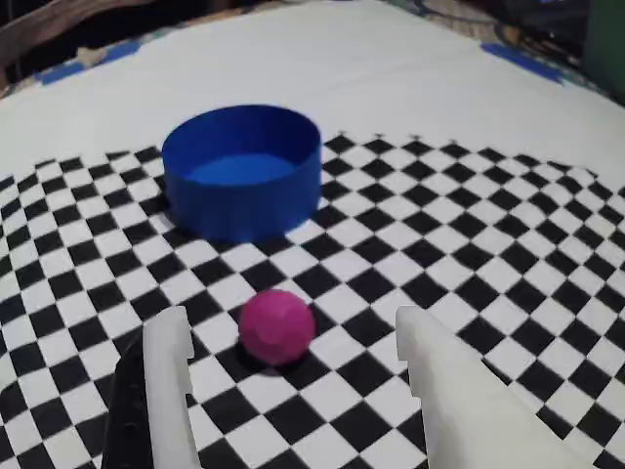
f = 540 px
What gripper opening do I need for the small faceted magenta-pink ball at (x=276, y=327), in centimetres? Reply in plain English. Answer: To fit around the small faceted magenta-pink ball at (x=276, y=327), the fingers should spread 3.2cm.
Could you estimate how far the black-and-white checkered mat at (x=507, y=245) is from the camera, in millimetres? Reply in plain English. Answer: The camera is separated from the black-and-white checkered mat at (x=507, y=245) by 310mm.
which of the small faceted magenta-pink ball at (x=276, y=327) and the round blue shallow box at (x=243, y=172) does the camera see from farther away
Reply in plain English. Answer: Of the small faceted magenta-pink ball at (x=276, y=327) and the round blue shallow box at (x=243, y=172), the camera is farther from the round blue shallow box.
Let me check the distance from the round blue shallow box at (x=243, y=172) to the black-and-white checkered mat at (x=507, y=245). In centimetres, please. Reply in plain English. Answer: Straight-line distance, the round blue shallow box at (x=243, y=172) to the black-and-white checkered mat at (x=507, y=245): 18.1cm.
